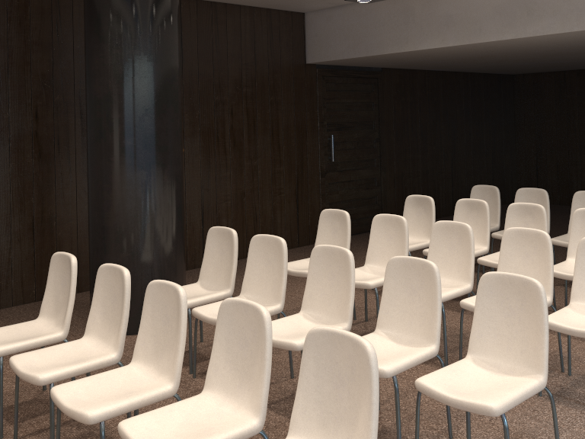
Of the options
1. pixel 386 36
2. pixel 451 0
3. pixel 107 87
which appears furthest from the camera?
pixel 386 36

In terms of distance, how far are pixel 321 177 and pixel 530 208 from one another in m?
3.84

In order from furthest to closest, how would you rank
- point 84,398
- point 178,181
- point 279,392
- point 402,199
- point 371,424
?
point 402,199
point 178,181
point 279,392
point 84,398
point 371,424

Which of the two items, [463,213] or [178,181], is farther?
[463,213]

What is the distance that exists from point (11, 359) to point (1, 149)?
10.8 feet

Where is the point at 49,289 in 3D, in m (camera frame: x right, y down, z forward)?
(-1.54, 0.43, 4.46)

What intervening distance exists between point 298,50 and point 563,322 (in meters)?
5.80

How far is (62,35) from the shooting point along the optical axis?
667 centimetres

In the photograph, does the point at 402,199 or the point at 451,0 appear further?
the point at 402,199

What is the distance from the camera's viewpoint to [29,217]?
6.70 m

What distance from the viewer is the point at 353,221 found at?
32.2 ft

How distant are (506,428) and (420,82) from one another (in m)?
8.31

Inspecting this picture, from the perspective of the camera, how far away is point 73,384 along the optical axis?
3.37 meters

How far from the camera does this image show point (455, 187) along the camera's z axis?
37.3 ft

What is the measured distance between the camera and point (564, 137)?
11.9 metres

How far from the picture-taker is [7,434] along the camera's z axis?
4.03m

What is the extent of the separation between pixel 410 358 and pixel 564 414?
107 centimetres

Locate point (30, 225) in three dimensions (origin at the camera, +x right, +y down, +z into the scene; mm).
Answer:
(-2529, 44, 6720)

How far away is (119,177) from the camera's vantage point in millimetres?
5493

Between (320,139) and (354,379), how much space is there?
6836mm

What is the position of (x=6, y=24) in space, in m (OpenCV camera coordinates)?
(-2.74, -1.86, 6.32)

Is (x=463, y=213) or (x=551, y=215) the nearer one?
(x=463, y=213)

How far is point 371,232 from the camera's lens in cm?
559
